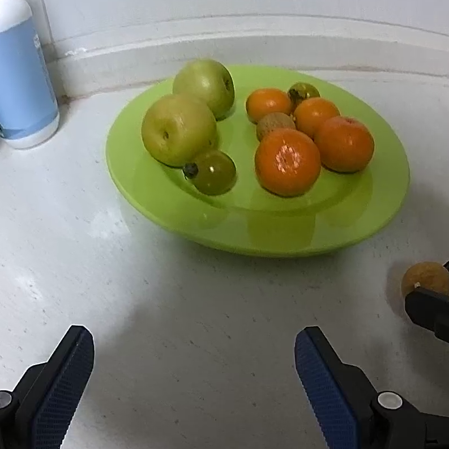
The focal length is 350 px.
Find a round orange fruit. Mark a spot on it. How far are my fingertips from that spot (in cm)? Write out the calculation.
Where the fingertips would meet: pixel (193, 332), depth: about 13.1 cm
Round orange fruit: pixel (287, 159), depth: about 19.4 cm
Ahead = object depth - fingertip depth = 19.4 - 13.1 = 6.3 cm
Right of the fingertips: about 5.5 cm
Down from the fingertips: about -8.2 cm
Total distance = sqrt(ahead^2 + right^2 + down^2) = sqrt(6.3^2 + 5.5^2 + (-8.2)^2) = 11.7 cm
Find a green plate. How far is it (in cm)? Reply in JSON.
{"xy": [344, 208], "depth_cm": 20.1}
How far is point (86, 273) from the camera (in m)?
0.194
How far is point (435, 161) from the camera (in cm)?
24.6
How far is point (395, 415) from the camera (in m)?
0.066
